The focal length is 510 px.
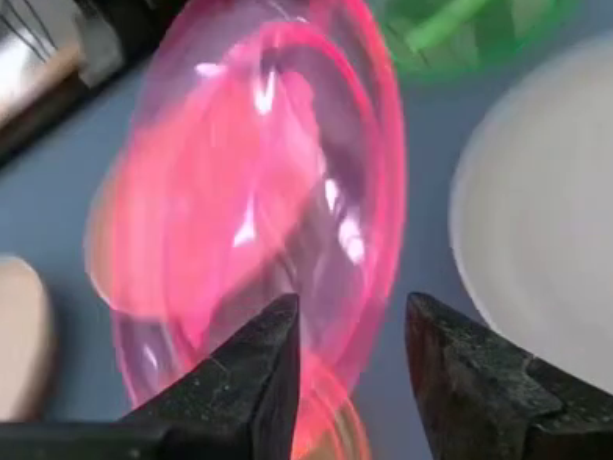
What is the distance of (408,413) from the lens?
236 millimetres

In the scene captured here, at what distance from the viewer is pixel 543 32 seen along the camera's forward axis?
310mm

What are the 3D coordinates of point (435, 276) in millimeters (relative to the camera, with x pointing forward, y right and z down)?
(265, 68, 24)

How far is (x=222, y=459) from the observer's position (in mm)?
47

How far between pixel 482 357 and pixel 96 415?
31.6cm

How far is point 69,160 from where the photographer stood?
50.8 centimetres

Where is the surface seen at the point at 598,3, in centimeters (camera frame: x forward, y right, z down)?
(30.2, 17.6, -13.7)

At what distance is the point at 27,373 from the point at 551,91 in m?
0.363

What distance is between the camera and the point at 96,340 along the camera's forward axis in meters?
0.362

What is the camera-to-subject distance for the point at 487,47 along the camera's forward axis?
0.324 meters

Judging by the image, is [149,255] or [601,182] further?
[601,182]

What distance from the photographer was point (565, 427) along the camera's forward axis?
0.177ft

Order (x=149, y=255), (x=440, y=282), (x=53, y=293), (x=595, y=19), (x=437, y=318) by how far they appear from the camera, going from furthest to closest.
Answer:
1. (x=53, y=293)
2. (x=595, y=19)
3. (x=440, y=282)
4. (x=149, y=255)
5. (x=437, y=318)

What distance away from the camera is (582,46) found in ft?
0.959

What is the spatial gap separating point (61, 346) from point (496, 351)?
1.220 feet

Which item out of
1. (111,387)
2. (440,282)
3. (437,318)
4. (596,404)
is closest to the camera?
(596,404)

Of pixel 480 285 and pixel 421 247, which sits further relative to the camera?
pixel 421 247

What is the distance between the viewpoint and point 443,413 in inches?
3.37

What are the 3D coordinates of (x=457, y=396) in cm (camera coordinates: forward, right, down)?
(7.9, 2.4, 2.6)

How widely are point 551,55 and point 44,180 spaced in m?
0.465

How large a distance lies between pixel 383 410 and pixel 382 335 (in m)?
0.038

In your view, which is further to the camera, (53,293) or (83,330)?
(53,293)

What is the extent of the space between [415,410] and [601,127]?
0.554 feet
